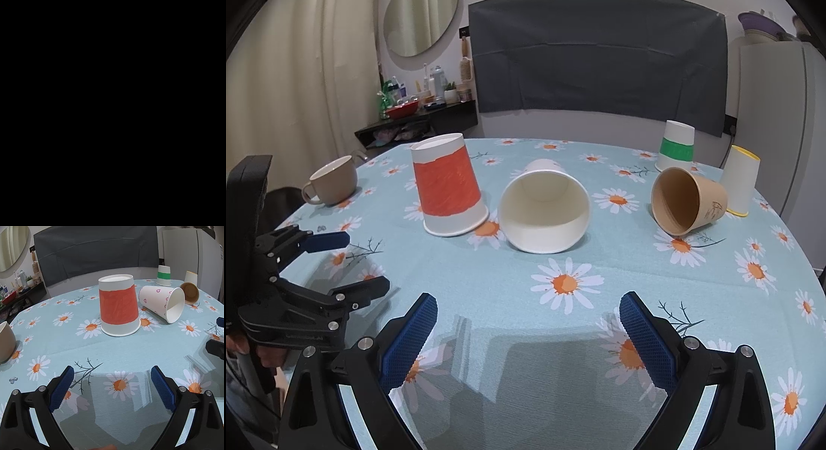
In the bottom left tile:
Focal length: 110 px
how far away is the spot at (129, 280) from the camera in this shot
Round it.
13 centimetres

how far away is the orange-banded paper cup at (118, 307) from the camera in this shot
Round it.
15 centimetres

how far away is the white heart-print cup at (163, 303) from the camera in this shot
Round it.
17 centimetres

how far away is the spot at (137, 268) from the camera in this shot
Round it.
86 centimetres

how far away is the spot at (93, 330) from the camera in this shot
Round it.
20 centimetres

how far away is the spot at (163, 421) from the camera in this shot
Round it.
8 centimetres

